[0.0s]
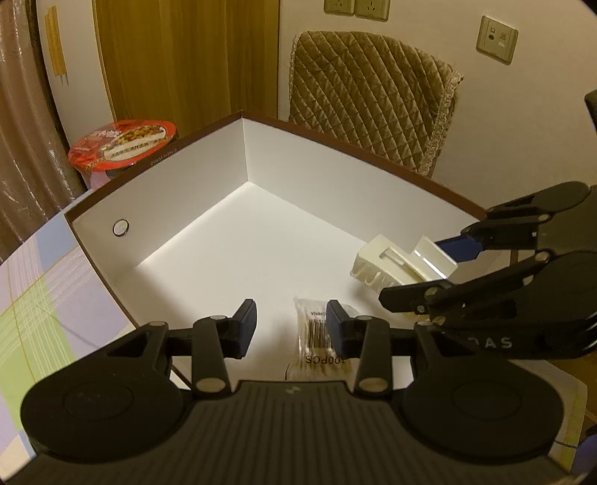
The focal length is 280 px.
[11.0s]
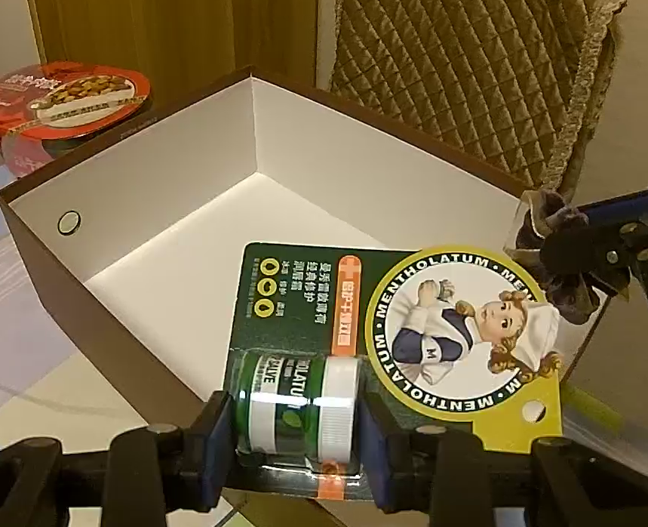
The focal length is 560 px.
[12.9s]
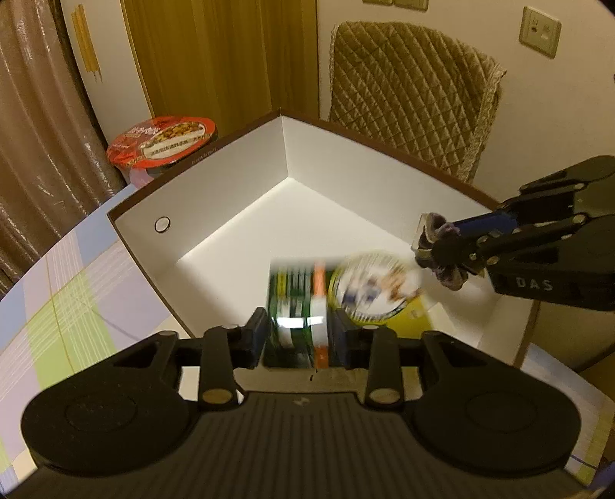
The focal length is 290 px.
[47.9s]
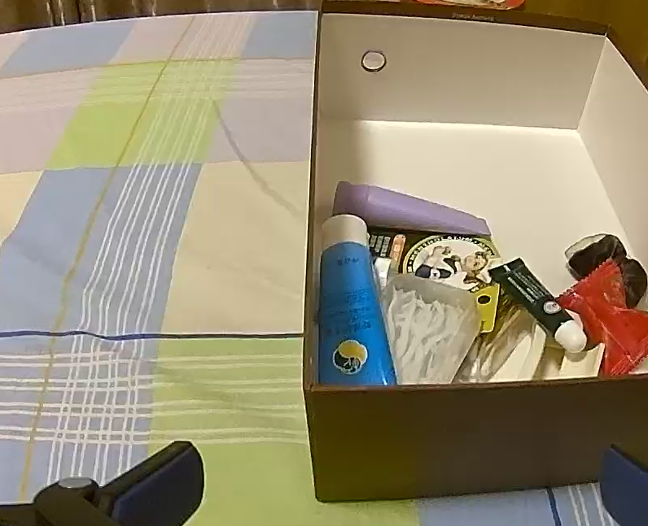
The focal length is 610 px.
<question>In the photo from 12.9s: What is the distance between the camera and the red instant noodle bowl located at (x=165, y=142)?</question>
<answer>about 35.2 cm</answer>
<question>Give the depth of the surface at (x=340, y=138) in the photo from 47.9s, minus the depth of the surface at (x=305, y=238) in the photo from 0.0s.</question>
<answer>17.0 cm</answer>
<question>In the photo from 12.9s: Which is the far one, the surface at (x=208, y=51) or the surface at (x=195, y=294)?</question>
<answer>the surface at (x=208, y=51)</answer>
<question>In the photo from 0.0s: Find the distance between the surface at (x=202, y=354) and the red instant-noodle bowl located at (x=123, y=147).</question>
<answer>about 35.0 cm</answer>
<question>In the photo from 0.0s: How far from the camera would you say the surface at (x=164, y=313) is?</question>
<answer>about 26.0 cm</answer>
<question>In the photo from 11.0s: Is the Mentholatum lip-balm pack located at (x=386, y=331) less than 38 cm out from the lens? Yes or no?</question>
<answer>yes</answer>
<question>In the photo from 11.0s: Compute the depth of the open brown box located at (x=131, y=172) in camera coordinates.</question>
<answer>about 41.5 cm</answer>
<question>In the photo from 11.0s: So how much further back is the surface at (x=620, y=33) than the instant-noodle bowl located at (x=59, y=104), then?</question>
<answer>about 15.8 cm</answer>
